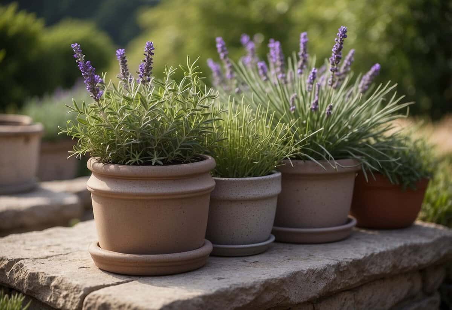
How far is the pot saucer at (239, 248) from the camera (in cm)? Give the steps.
Edges: (211, 253), (273, 242)
Physical size ≈ 29.9 cm
Size in the image = √((273 - 211)² + (253 - 242)²) = 63 px
Focal length ≈ 550 px
Depth = focal length · physical size / size in the image = 550 · 29.9 / 63 = 261.0 cm
